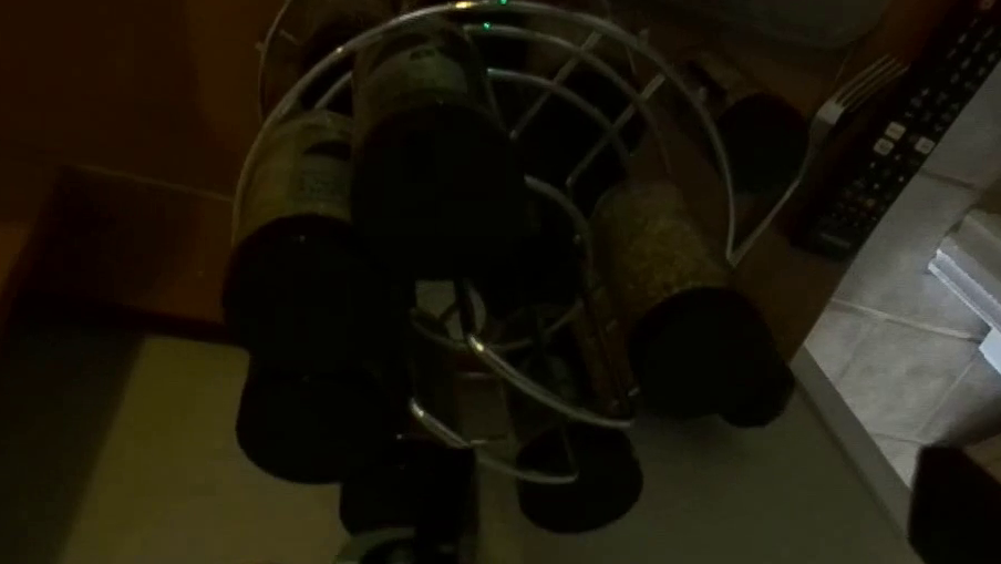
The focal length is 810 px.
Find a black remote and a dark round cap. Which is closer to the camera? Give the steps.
Black remote: at (971, 40), depth ≈ 43.0 cm
Dark round cap: at (435, 187), depth ≈ 20.4 cm
Comparison: 20.4 < 43.0
Answer: dark round cap
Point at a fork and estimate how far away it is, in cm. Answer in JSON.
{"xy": [883, 71], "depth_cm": 44.5}
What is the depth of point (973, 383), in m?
1.918
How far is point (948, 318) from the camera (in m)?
1.771
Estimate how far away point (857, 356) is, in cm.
179.5
